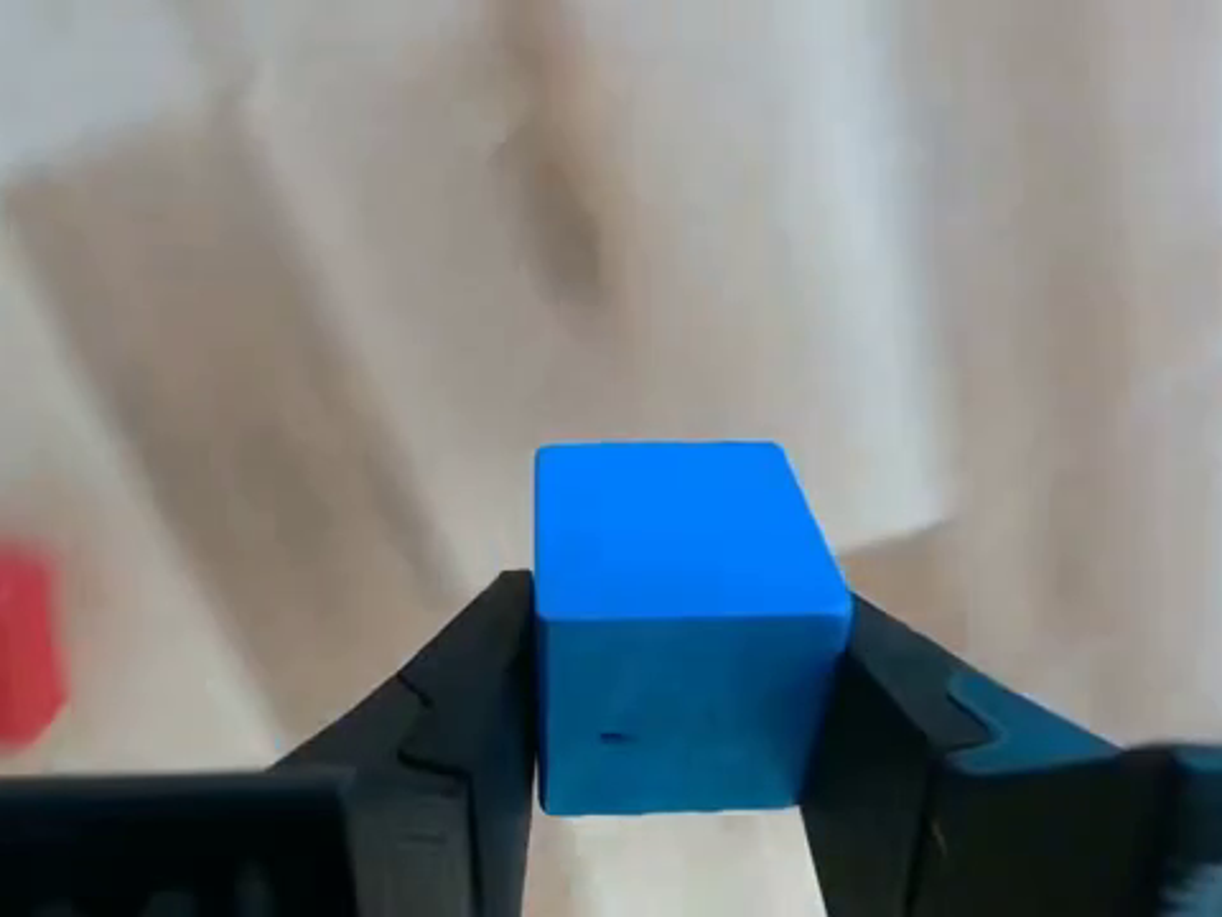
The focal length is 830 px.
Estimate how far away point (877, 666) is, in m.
0.076
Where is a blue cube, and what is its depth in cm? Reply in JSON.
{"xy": [693, 594], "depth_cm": 7.9}
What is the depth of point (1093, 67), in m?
0.128
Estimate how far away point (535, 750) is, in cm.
9.3
